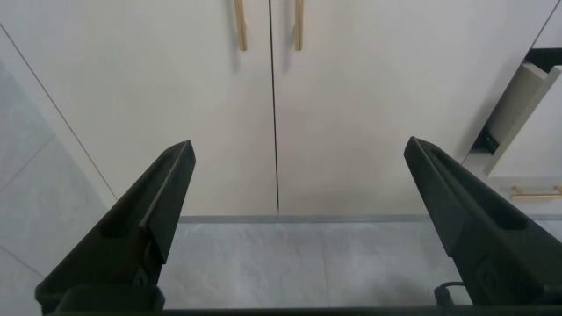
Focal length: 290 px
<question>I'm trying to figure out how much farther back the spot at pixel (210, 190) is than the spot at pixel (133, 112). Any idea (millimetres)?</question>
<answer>153 mm.</answer>
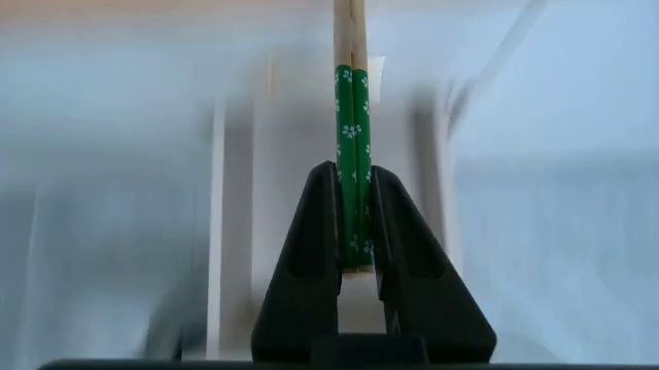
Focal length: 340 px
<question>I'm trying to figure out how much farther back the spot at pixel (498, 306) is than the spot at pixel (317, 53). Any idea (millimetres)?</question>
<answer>487 mm.</answer>
